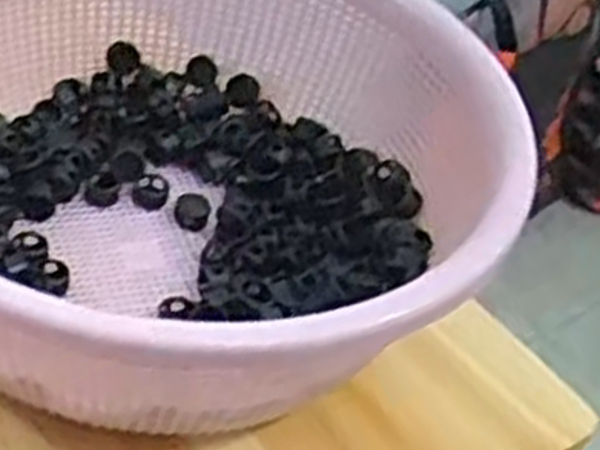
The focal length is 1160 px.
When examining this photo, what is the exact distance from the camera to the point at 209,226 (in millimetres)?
539

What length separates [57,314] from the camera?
14.01 inches

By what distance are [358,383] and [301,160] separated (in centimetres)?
12.5

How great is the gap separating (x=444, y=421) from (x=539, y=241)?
1.352 metres

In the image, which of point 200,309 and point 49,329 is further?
point 200,309

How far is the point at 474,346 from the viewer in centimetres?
52.5

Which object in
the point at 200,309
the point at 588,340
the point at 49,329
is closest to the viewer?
the point at 49,329

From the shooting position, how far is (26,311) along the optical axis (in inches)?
13.95

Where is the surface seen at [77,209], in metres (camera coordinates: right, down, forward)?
(-0.103, -0.007, 0.532)

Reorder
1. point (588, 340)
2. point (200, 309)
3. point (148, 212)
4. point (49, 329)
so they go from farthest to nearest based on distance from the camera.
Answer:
point (588, 340), point (148, 212), point (200, 309), point (49, 329)

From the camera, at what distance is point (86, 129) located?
0.561 meters

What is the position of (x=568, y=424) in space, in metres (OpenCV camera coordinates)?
(0.110, 0.083, 0.502)

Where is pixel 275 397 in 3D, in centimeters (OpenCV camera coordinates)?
(-0.9, 6.0, 40.7)

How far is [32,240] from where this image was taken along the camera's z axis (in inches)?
19.89

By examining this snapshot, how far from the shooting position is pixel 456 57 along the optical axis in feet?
1.661

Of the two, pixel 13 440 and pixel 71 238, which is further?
pixel 71 238

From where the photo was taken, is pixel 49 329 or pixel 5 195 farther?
pixel 5 195

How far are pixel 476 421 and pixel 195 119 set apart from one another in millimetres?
202

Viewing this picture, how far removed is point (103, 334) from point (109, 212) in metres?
0.187

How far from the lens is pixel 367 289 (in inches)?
18.52

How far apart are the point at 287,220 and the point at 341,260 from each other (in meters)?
0.042

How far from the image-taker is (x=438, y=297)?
412 mm

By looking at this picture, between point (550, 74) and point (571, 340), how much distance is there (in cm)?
41.0
